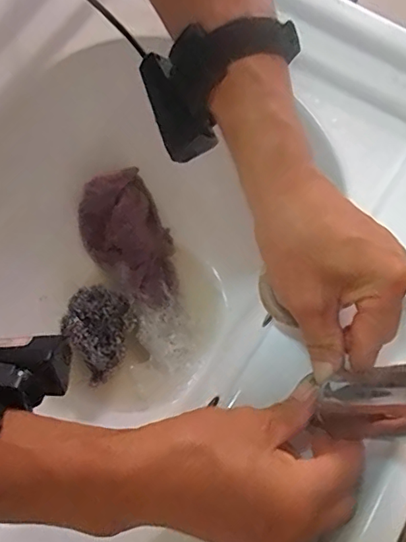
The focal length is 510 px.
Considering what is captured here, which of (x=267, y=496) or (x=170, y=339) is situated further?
(x=170, y=339)

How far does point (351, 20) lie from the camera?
1.525ft

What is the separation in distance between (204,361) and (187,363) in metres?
0.02

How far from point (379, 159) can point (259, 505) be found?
0.33 metres

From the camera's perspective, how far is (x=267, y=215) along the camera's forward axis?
30.7cm

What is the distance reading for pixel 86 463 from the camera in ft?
0.82

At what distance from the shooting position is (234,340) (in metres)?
0.52

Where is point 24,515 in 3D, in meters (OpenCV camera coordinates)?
(-0.093, 0.128, 0.257)

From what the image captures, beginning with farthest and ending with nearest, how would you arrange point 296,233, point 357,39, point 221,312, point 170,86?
1. point 221,312
2. point 357,39
3. point 170,86
4. point 296,233

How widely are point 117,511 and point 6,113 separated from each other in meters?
0.51

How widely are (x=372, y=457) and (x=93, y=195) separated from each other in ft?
1.14

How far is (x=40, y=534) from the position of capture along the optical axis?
346 millimetres

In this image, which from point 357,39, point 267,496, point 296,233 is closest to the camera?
point 267,496

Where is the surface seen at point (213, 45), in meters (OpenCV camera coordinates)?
(0.006, -0.130, 0.306)

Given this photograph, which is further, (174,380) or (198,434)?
(174,380)

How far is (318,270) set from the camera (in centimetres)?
30.3

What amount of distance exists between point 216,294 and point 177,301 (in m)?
0.04

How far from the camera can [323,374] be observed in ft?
1.10

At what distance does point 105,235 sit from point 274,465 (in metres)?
0.32

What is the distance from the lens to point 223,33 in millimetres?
303

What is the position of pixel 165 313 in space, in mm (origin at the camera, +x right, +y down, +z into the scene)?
(-39, 44, 522)

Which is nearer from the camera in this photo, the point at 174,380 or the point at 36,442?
the point at 36,442

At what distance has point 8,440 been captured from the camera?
252 mm
